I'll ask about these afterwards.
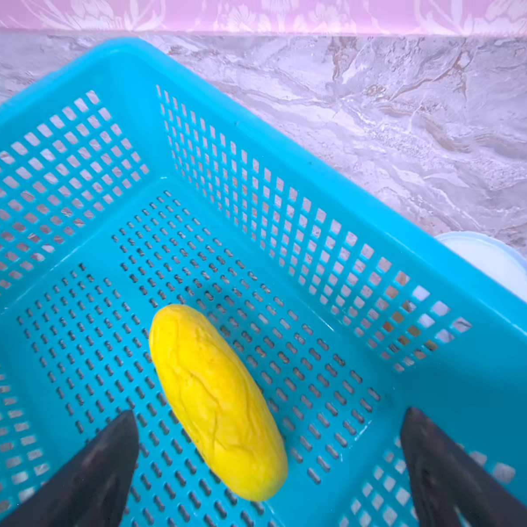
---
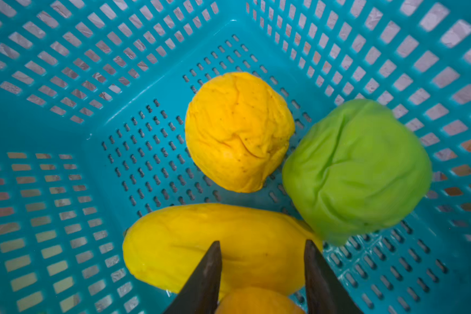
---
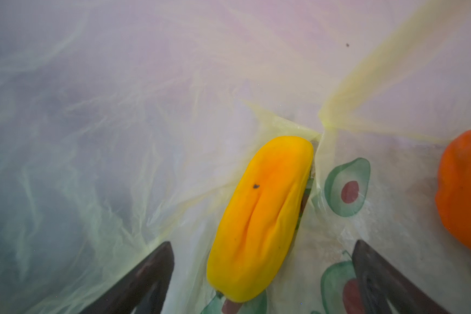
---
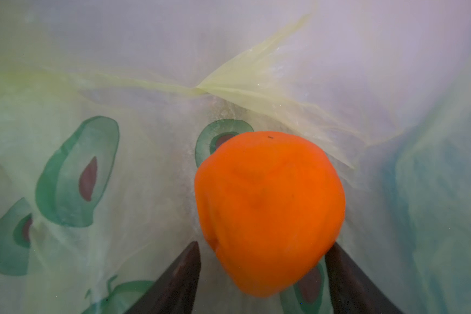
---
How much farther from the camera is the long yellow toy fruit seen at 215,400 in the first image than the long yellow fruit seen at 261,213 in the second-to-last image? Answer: 40 mm
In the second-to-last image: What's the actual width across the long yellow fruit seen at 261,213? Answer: 53 mm
